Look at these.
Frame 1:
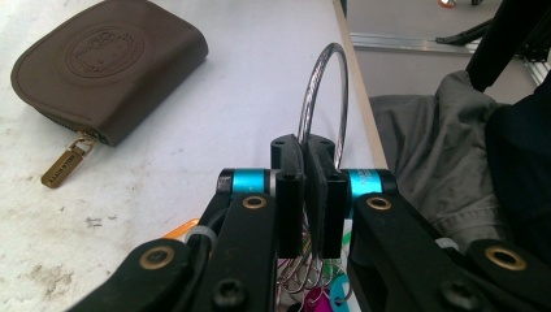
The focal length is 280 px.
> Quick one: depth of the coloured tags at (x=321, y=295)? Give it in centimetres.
Around 11.9 cm.
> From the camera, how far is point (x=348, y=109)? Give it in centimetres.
It's 19.7 cm away.
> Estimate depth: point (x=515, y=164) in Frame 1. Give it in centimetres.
The depth is 24.6 cm.
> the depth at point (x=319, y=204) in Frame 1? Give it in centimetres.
That's 8.6 cm.
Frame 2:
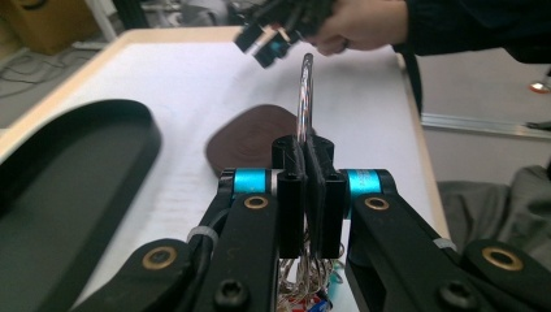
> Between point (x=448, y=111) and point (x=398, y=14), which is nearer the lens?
Point (x=398, y=14) sits closer.
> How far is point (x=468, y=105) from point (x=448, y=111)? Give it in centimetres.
My estimate is 10.4 cm.
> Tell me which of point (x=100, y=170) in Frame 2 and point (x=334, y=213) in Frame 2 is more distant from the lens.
Point (x=100, y=170) in Frame 2 is deeper.
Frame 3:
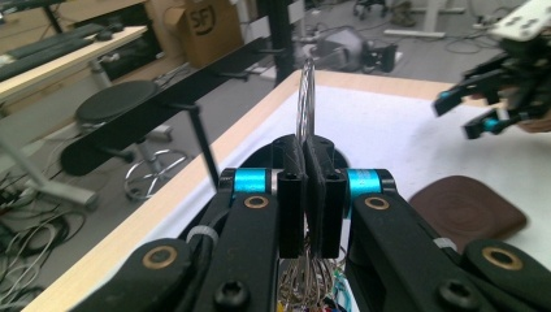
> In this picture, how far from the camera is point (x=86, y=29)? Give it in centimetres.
The depth is 137.3 cm.
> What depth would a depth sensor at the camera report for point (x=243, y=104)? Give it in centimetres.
196.1 cm, roughly.
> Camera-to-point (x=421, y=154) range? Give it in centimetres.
It's 41.3 cm away.
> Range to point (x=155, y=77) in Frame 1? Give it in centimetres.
Close to 17.7 cm.
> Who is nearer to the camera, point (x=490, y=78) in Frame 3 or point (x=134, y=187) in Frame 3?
The closer one is point (x=490, y=78) in Frame 3.
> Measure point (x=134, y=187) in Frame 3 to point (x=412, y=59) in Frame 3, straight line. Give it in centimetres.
Roughly 206.6 cm in a straight line.
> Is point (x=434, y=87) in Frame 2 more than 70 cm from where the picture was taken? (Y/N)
Y.
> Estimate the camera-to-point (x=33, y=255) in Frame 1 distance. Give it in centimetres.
Somewhere near 14.4 cm.
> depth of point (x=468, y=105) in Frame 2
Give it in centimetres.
It's roughly 127.5 cm from the lens.
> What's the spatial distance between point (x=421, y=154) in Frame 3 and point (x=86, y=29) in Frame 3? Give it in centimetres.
Approximately 161.7 cm.
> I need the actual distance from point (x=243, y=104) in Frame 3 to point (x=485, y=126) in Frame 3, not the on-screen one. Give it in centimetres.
173.4 cm
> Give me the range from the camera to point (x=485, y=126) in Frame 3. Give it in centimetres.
The depth is 32.3 cm.
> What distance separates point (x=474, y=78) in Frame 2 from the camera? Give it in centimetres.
140.7 cm, roughly.
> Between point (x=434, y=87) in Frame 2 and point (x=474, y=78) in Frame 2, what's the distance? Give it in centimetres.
Just about 22.4 cm.
